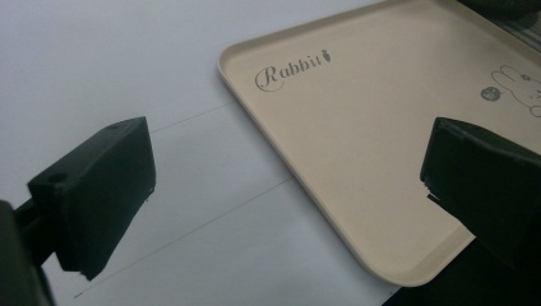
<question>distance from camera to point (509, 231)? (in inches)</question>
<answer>2.4 in.</answer>
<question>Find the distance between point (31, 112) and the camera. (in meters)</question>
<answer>0.217 m.</answer>
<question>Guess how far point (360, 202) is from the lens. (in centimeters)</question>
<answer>21.2 cm.</answer>
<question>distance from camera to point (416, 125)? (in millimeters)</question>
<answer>264 mm.</answer>
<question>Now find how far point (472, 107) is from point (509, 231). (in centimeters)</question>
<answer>28.6 cm.</answer>
